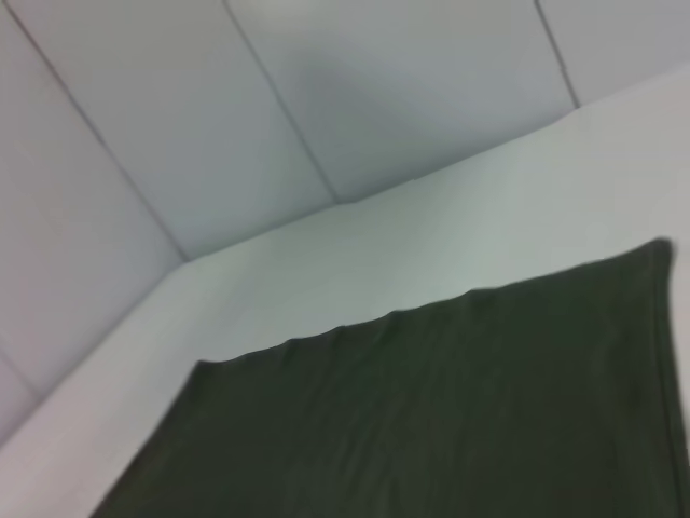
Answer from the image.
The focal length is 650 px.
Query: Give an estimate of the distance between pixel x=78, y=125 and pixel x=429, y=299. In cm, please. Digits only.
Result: 77.9
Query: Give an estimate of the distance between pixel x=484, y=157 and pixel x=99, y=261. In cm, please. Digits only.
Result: 66.6
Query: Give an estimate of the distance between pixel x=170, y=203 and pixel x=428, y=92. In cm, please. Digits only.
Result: 53.4
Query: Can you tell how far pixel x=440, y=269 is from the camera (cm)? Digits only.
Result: 67.7
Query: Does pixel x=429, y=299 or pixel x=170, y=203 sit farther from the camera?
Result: pixel x=170, y=203
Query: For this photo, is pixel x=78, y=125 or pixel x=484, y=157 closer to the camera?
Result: pixel x=484, y=157
